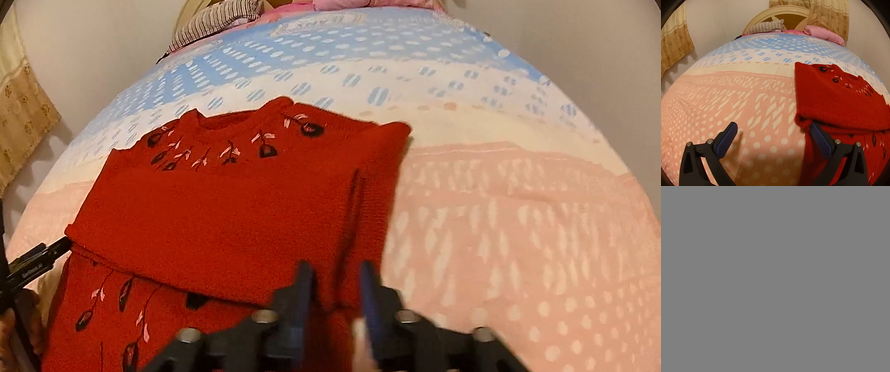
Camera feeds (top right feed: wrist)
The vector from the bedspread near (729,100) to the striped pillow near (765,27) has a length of 138.7cm.
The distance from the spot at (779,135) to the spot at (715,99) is 16.6cm.
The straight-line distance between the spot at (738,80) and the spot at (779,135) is 17.4cm.
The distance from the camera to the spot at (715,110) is 15.7cm.
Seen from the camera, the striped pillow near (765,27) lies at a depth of 102.8cm.
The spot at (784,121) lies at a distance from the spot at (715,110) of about 14.2cm.
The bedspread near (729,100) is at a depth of 17.3cm.
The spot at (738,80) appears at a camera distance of 21.7cm.
